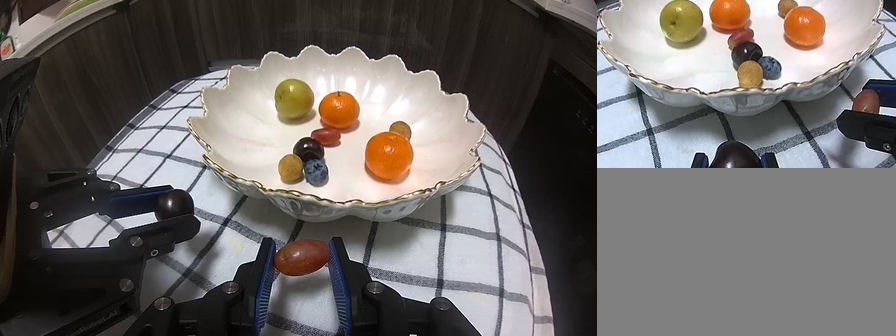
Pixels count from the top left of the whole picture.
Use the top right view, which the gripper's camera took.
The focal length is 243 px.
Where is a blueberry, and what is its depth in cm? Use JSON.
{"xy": [770, 67], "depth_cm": 21.0}
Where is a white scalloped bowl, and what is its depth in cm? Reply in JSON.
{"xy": [815, 91], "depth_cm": 15.4}
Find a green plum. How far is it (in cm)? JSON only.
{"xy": [681, 20], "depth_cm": 23.6}
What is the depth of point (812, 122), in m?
0.194
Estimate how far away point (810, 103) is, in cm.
20.7
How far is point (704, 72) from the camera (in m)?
0.232
